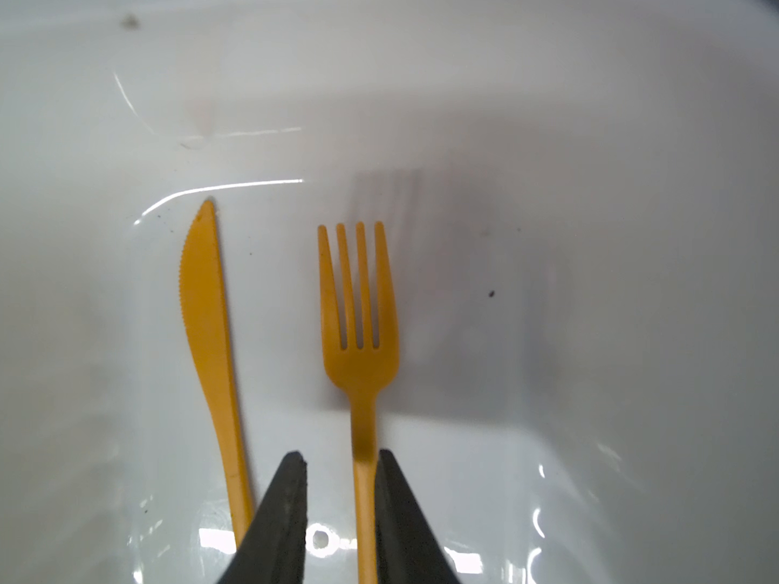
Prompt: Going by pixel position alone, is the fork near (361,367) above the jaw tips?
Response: yes

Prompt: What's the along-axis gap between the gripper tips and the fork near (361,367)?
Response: 24 mm

